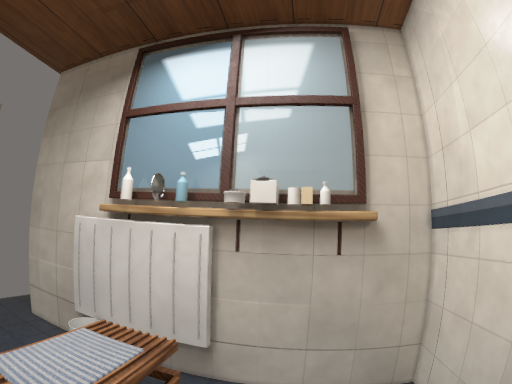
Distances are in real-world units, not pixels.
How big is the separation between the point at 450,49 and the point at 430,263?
1.25 meters

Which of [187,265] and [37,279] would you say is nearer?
[187,265]

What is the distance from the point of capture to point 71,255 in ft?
5.75

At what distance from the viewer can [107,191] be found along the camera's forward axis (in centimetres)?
176.8

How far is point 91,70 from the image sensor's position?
2036 mm

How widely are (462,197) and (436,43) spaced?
904 mm

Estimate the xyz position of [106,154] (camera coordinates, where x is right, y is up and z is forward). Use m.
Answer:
(-1.174, 0.294, 1.822)

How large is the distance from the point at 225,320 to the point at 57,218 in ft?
5.52

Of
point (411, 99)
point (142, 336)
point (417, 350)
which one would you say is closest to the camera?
point (142, 336)

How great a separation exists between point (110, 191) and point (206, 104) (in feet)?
3.04

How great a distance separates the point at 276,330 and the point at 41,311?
87.90 inches

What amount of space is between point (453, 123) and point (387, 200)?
1.976 feet

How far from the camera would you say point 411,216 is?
4.583ft

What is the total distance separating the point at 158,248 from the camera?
5.032ft

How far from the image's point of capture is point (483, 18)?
645 mm

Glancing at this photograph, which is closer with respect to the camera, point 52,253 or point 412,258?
point 412,258

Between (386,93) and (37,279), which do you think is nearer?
(386,93)

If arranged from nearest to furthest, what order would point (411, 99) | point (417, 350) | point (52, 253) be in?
1. point (417, 350)
2. point (411, 99)
3. point (52, 253)

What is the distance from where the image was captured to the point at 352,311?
4.503 ft

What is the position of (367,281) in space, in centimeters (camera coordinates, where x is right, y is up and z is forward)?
(65.4, -52.5, 138.7)

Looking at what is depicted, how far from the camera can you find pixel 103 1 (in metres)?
1.35

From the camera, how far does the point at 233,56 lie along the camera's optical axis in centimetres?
169.0

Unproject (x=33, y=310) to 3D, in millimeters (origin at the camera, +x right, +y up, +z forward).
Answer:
(-2225, -1185, 1769)
